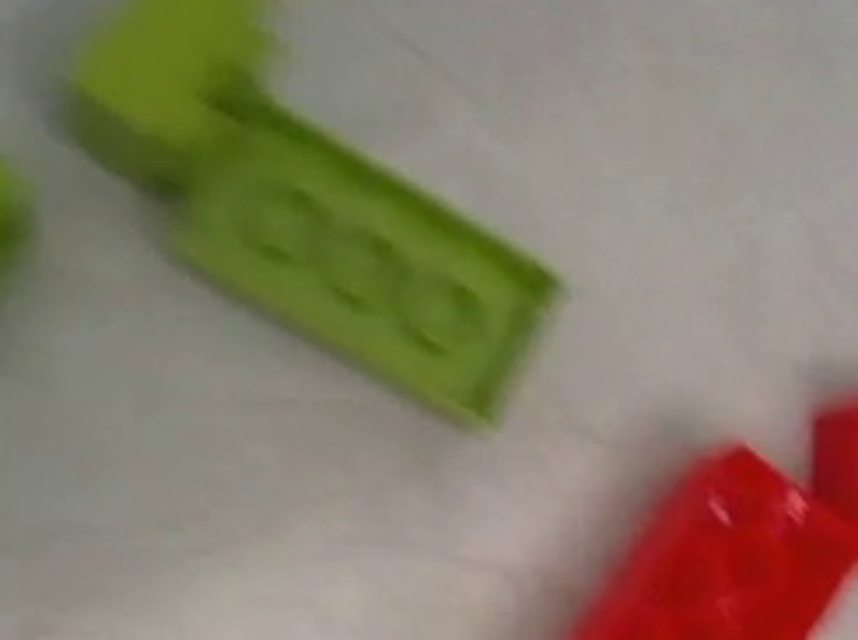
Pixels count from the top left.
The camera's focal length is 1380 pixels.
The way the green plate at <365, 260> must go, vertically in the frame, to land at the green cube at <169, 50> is up.
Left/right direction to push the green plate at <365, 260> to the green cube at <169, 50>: left.
